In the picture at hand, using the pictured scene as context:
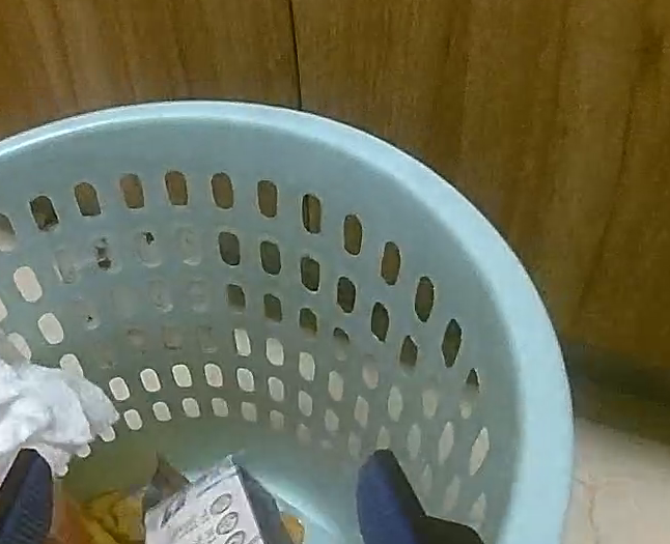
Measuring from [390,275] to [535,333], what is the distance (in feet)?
0.283

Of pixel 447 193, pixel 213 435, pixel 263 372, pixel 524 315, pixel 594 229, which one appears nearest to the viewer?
pixel 524 315

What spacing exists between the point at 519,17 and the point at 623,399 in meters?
0.318

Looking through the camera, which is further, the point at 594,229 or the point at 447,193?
the point at 594,229

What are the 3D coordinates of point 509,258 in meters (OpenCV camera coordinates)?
(0.053, -0.005, 0.190)

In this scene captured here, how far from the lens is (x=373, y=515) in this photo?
0.107 m

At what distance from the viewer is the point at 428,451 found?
23.5 centimetres

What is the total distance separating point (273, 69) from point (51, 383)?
0.619 ft

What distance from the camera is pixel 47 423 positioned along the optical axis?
235 mm

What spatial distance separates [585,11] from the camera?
0.765 feet

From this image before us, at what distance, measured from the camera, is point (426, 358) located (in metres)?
0.232

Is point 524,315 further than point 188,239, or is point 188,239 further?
point 188,239

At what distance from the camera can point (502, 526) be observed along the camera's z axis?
0.135m

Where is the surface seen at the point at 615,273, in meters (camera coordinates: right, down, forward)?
(0.149, -0.001, 0.315)

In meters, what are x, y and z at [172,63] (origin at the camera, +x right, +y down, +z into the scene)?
(-0.087, -0.117, 0.335)

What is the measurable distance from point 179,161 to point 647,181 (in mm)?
213

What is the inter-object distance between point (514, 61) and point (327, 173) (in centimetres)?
10.2

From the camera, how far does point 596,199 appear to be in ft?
0.956

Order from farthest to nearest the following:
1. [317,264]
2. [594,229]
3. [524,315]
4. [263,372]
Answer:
[263,372], [594,229], [317,264], [524,315]

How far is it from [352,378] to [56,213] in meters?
0.154

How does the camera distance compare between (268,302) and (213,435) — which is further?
(213,435)

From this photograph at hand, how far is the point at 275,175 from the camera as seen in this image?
254mm

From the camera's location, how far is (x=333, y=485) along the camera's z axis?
0.346m
